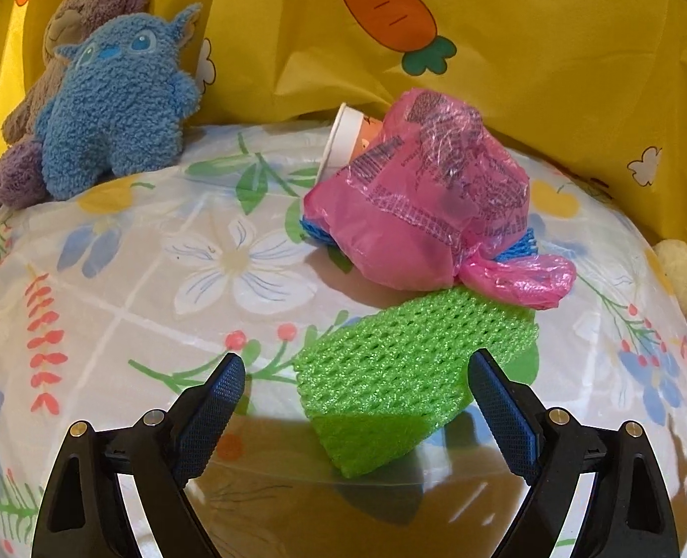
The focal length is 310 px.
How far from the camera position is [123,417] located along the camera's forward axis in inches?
4.18

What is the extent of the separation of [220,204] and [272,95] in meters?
0.126

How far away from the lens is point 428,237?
0.418 feet

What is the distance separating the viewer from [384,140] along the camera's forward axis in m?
0.121

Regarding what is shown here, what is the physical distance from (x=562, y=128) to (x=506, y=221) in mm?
249

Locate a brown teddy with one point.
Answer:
(78, 14)

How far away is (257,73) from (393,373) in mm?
278

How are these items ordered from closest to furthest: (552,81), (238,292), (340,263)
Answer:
1. (238,292)
2. (340,263)
3. (552,81)

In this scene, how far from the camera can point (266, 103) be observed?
25.7 centimetres

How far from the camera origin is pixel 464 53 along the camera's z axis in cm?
25.1

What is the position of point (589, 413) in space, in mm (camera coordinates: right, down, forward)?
(148, 83, 124)

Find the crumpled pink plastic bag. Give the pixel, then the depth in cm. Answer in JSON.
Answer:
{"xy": [424, 197], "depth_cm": 11.9}

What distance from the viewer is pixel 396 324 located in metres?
0.134

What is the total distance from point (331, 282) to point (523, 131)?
0.983ft

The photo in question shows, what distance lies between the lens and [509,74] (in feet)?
0.773

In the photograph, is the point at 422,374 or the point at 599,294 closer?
the point at 422,374

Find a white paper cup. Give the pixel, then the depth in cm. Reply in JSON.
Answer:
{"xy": [343, 138], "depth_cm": 18.3}

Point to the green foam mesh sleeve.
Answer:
(399, 376)

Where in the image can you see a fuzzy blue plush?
[112,108]

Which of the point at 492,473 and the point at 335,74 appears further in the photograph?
the point at 335,74

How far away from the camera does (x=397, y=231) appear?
0.128m

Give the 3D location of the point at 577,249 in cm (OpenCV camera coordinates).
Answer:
(22.2, -2.7, 22.4)
